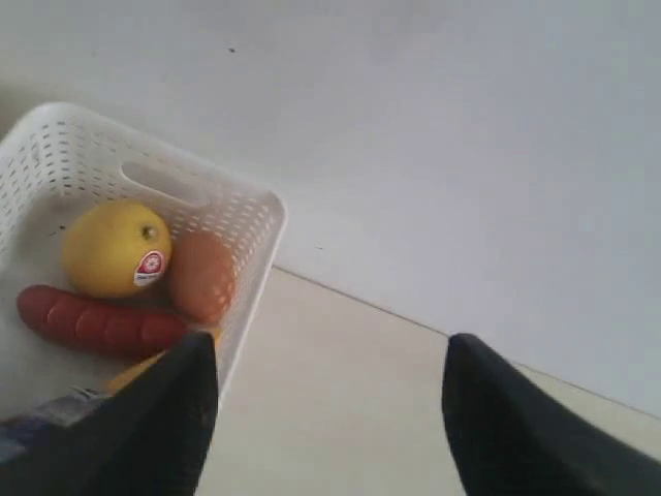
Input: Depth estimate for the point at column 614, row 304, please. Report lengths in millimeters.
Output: Approx. 315 millimeters.
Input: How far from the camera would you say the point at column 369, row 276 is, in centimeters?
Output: Approx. 35.3 centimeters.
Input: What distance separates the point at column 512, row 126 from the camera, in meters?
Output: Approx. 0.227 meters.
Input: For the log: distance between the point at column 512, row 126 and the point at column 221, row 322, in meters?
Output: Approx. 0.193 meters.
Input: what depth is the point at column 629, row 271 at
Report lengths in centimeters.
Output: Approx. 28.7 centimeters.
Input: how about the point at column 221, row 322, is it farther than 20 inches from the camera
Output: No.
